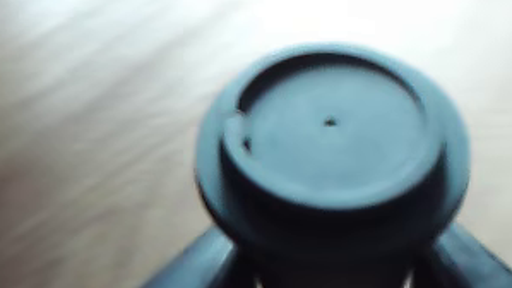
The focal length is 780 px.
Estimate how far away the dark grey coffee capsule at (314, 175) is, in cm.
9.7
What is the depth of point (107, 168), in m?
0.319
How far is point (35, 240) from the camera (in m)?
0.296
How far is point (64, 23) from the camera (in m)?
0.383
